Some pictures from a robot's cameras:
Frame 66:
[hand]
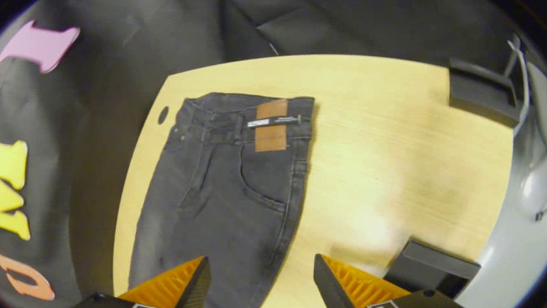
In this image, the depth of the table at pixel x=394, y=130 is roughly 17.3 cm.
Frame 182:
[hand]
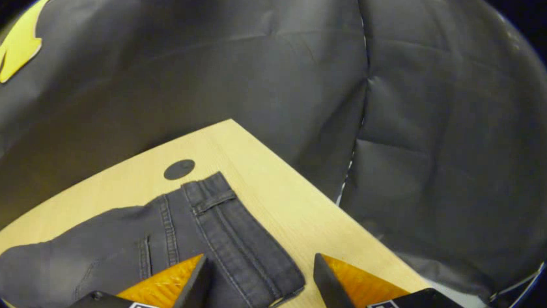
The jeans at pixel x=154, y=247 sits 15.4 cm from the camera.
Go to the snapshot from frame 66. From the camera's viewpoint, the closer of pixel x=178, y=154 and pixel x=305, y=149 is pixel x=305, y=149.
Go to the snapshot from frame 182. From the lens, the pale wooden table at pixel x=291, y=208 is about 19.1 cm away.
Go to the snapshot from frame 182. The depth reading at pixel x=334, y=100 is 50.5 cm.
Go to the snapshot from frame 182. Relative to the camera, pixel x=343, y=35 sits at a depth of 44.9 cm.
